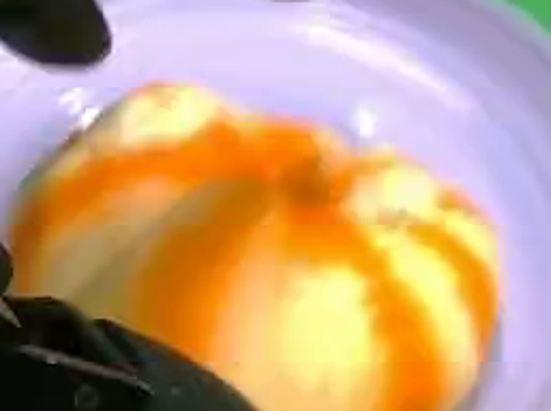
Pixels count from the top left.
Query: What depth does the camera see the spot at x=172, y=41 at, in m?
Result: Roughly 0.260 m from the viewpoint.
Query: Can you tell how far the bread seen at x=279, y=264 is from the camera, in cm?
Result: 16.5 cm or so.
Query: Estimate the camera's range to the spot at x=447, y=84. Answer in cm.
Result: It's 25.4 cm away.
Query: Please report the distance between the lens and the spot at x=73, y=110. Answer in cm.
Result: It's roughly 23.9 cm from the lens.
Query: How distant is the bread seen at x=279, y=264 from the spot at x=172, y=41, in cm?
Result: 11.8 cm
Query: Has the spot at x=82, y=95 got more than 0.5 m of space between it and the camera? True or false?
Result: false
